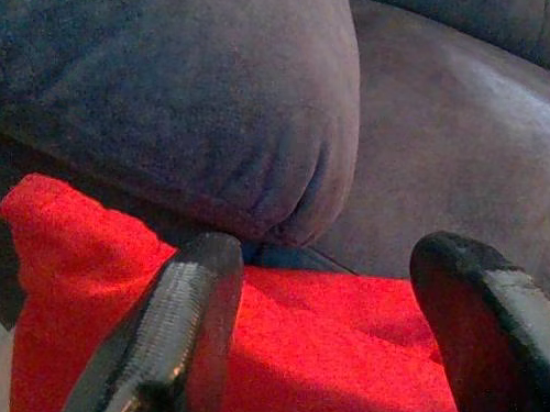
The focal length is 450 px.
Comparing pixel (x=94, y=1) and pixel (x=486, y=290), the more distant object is pixel (x=94, y=1).
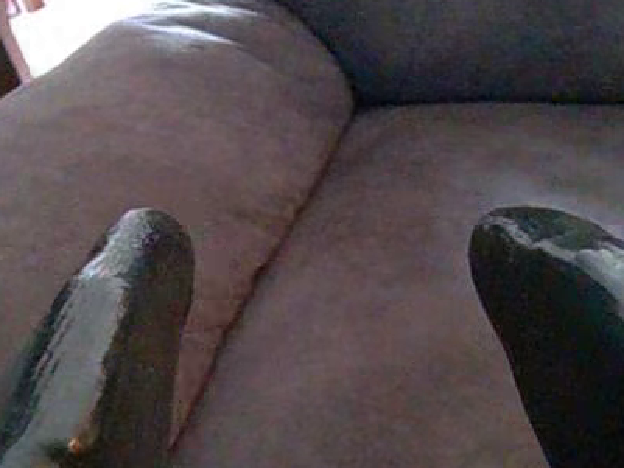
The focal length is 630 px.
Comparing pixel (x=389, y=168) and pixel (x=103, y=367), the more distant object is pixel (x=389, y=168).
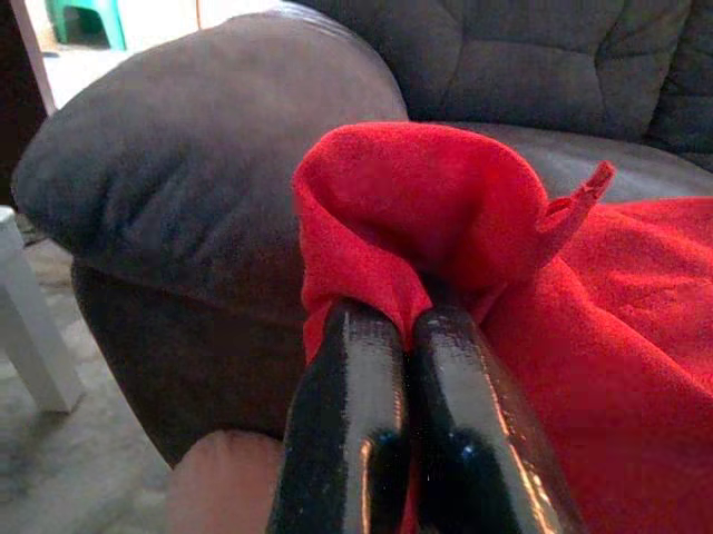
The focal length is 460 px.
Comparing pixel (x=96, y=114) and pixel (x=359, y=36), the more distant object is pixel (x=359, y=36).
